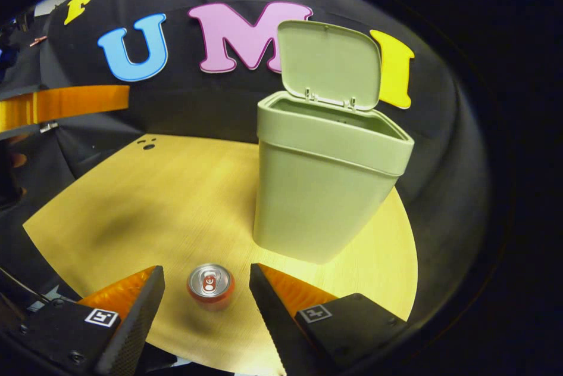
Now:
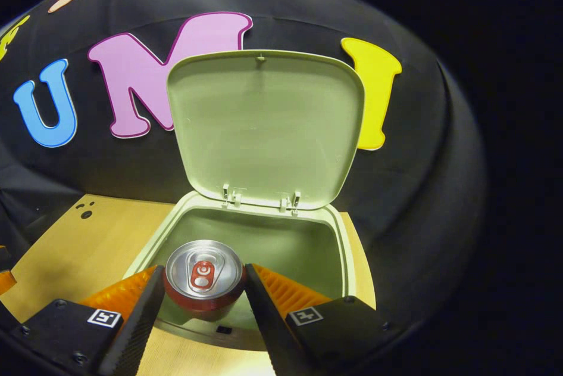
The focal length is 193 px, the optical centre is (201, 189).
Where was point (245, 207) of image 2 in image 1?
[320, 103]
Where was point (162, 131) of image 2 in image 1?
[245, 70]
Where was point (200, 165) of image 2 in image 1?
[292, 76]
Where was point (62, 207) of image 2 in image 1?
[119, 145]
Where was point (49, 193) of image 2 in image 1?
[108, 131]
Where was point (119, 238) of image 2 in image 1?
[184, 163]
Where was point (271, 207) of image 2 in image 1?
[337, 105]
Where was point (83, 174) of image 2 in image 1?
[154, 110]
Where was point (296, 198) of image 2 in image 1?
[353, 100]
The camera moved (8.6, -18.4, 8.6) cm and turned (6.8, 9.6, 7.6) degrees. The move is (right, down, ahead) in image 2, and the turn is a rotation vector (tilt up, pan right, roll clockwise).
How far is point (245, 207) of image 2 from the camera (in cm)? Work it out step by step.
In image 1: (320, 103)
Lens distortion: too large to triangulate
Estimated depth ≈ 24.0 cm
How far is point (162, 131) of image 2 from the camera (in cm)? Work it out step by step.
In image 1: (245, 70)
Lens distortion: too large to triangulate
Estimated depth ≈ 40.7 cm
